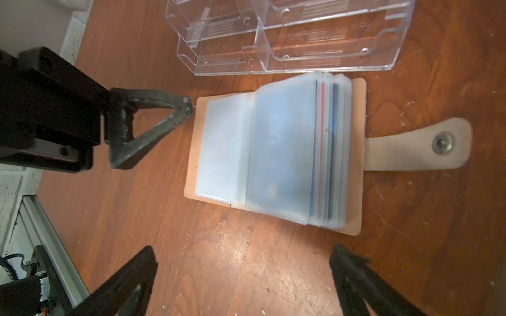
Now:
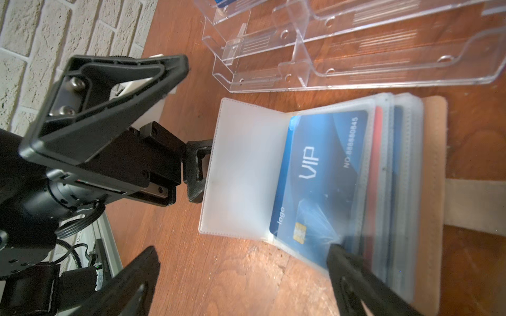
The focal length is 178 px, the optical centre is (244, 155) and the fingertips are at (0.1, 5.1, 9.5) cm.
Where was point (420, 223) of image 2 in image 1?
[350, 172]
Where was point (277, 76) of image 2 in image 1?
[241, 60]
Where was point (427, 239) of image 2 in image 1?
[354, 182]
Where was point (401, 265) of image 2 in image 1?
[338, 201]
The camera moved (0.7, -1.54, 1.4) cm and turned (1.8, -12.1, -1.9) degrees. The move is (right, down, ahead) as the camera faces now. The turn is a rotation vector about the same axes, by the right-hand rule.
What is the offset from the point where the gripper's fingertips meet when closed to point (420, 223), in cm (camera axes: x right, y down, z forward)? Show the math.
Match in image 1: (350, 172)
Lens distortion: small
Corrected for the turn = (350, 172) rotated by (-1.8, 12.1, 1.9) degrees = (409, 186)
Shift in y = 186 - 223 = -37 px
Pixels from centre = 186 - 155 = 31 px
Depth = (focal length * move down - pixels from centre * move ahead) / shift = (178 * (-1.54) - 31 * 1.4) / (-37) = (-274.12 - 43.4) / (-37) = -317.52 / (-37) = 8.6 cm
Right of the camera ~ 8.6 cm
Down from the camera ~ 3.1 cm
From the fingertips = (right, down, depth) - fingertips = (8.6, 3.1, 8.6) - (0.1, 5.1, 9.5) = (8.5, -2.0, -0.9) cm
If I closed now, would that point be between the fingertips? no
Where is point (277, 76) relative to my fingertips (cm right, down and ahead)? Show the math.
Match in image 1: (241, 60)
Lens distortion: small, but non-square pixels can throw off triangulation
Estimated depth ~ 16.7 cm
Right of the camera ~ 3.2 cm
Down from the camera ~ -6.9 cm
From the fingertips = (right, down, depth) - fingertips = (3.2, -6.9, 16.7) - (0.1, 5.1, 9.5) = (3.1, -12.0, 7.2) cm
If I closed now, would that point be between the fingertips? no
